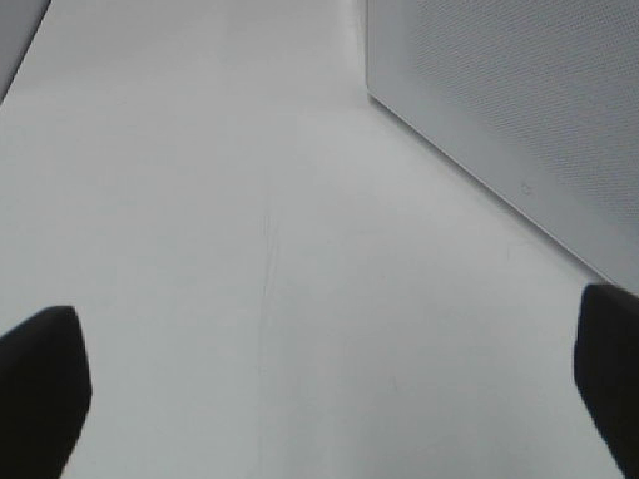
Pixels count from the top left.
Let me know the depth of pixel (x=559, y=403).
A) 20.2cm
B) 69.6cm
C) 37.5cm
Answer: C)
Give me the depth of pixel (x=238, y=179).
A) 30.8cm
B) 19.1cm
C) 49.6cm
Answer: C)
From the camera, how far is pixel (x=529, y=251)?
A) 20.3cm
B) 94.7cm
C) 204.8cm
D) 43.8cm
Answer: D)
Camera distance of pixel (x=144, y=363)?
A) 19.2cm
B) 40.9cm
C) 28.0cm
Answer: B)
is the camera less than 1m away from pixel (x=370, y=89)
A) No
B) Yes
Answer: B)
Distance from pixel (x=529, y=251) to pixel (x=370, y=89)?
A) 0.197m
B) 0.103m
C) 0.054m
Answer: A)
